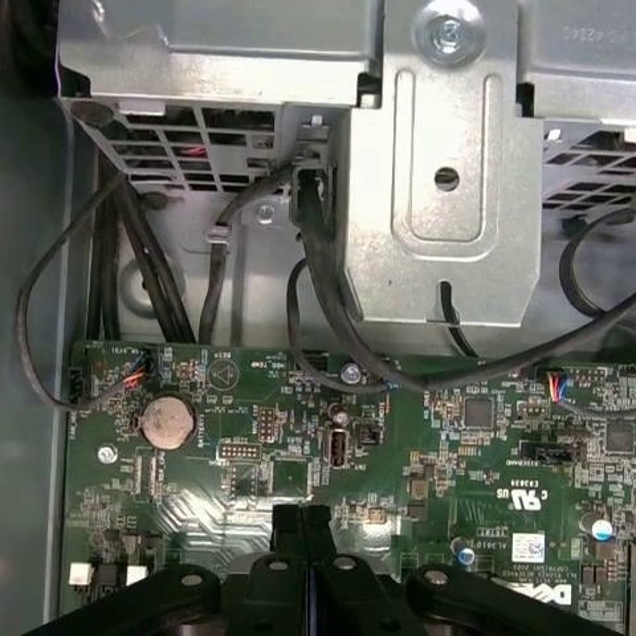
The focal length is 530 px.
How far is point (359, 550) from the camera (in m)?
0.205
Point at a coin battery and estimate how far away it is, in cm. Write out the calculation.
Position in the image: (168, 419)
Edge pixels: (149, 440), (188, 400)
Size in the image = √((188 − 149)² + (440 − 400)²) = 56 px
Real size ≈ 2.1 cm
Depth = focal length × real size / size in the image = 530 × 2.1 / 56 = 19.9 cm
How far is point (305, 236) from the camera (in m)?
0.142
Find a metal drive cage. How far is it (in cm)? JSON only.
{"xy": [433, 174], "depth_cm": 12.8}
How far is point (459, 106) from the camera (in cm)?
12.8
